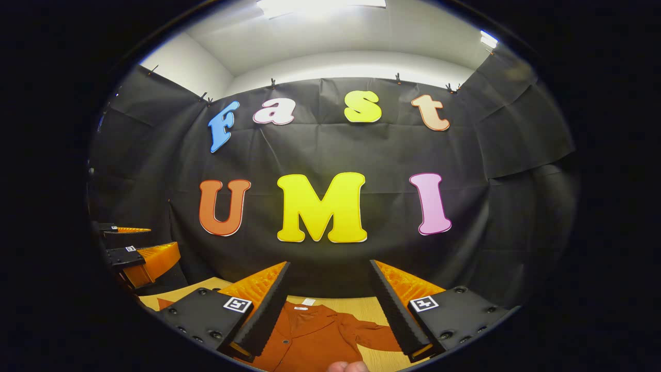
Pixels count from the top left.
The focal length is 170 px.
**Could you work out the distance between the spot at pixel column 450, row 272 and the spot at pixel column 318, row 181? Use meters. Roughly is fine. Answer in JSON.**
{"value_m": 0.83}

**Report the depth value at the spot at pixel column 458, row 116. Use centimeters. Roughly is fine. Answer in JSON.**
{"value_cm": 69}

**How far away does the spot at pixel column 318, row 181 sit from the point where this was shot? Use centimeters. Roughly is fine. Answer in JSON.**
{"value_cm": 67}

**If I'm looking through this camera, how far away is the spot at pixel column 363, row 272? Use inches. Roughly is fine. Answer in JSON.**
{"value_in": 23}

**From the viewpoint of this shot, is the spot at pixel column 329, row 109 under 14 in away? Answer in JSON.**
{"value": false}

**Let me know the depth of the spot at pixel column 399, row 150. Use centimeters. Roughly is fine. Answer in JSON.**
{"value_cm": 69}

